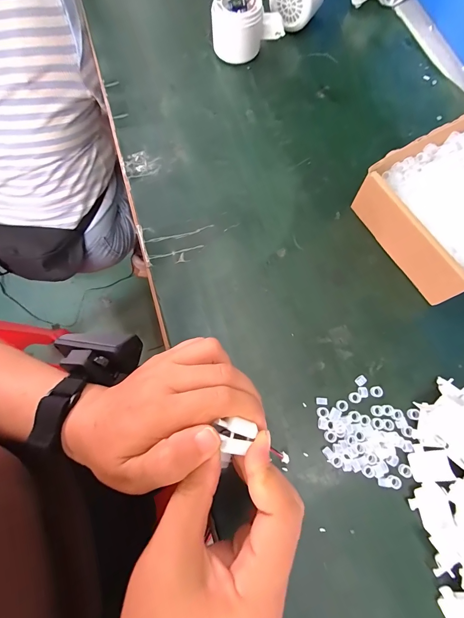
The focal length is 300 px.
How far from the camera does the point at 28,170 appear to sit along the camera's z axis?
0.59 meters

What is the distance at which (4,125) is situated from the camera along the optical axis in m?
0.53

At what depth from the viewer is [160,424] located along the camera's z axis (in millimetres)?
179

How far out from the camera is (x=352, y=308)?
0.29m

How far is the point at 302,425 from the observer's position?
10.11 inches

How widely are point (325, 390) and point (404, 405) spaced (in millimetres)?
67

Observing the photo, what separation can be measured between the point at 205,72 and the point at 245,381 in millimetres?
398

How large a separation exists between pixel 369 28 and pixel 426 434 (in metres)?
0.52

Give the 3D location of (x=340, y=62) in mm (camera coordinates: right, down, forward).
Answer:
(142, -320, 384)

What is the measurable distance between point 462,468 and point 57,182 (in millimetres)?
768

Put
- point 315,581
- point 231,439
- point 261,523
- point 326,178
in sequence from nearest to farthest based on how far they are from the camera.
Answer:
point 261,523 → point 231,439 → point 315,581 → point 326,178

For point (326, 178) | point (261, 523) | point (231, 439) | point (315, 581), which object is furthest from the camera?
point (326, 178)

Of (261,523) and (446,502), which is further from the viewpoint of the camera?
(446,502)

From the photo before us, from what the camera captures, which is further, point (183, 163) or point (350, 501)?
point (183, 163)

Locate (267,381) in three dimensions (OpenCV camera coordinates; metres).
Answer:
(0.031, 0.063, 0.268)

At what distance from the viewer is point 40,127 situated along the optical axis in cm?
55.2

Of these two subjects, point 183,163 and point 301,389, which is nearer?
point 301,389

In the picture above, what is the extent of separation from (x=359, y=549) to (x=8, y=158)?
0.77 meters

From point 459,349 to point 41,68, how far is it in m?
0.73

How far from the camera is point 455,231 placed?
271mm

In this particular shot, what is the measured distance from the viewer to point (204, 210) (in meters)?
0.31

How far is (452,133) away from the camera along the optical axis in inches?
11.43

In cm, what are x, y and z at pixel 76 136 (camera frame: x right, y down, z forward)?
(-31.0, -34.6, 60.1)
